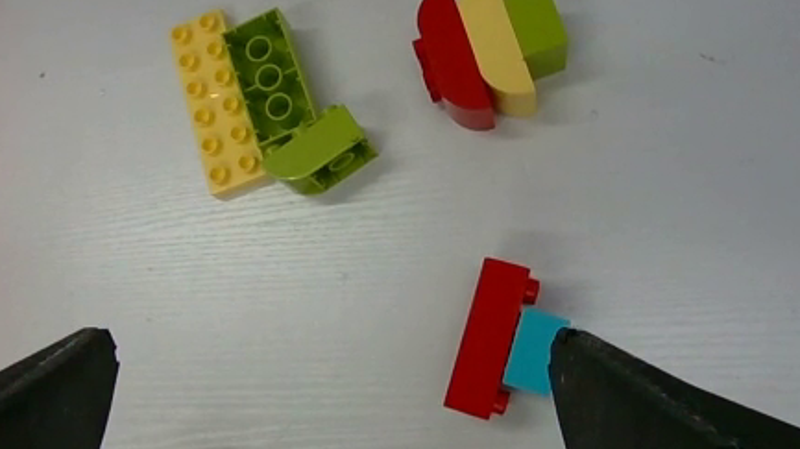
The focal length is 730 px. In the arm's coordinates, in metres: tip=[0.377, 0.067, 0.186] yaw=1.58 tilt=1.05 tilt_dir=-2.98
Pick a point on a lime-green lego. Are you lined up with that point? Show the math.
Lime-green lego: pixel (529, 4)
Spot straight below the gripper: (441, 359)
Offset right in the picture ≈ 0.046 m
Offset up in the picture ≈ 0.147 m
Picture right, in the arm's axes = (cos(yaw), sin(yaw)) = (cos(1.58), sin(1.58)) = (-0.009, 1.000)
Picture up, in the arm's axes = (-sin(yaw), cos(yaw)) = (-1.000, -0.009)
Move = offset right × picture right + offset up × picture up = 0.046 × (-0.009, 1.000) + 0.147 × (-1.000, -0.009) = (-0.147, 0.045) m
Goal = tip + move = (0.377, 0.067) + (-0.147, 0.045) = (0.230, 0.112) m
Distance to move = √((-0.147)² + 0.045²) = 0.154 m
Lined up (within 0.02 m)? 0.154 ≥ 0.02, so no
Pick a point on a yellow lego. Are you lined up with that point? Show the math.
Yellow lego: pixel (226, 135)
Spot straight below the gripper: (441, 359)
Offset right in the picture ≈ -0.101 m
Offset up in the picture ≈ 0.109 m
Picture right, in the arm's axes = (cos(yaw), sin(yaw)) = (cos(1.58), sin(1.58)) = (-0.009, 1.000)
Picture up, in the arm's axes = (-sin(yaw), cos(yaw)) = (-1.000, -0.009)
Move = offset right × picture right + offset up × picture up = -0.101 × (-0.009, 1.000) + 0.109 × (-1.000, -0.009) = (-0.108, -0.102) m
Goal = tip + move = (0.377, 0.067) + (-0.108, -0.102) = (0.269, -0.035) m
Distance to move = √((-0.108)² + (-0.102)²) = 0.149 m
Lined up (within 0.02 m)? 0.149 ≥ 0.02, so no
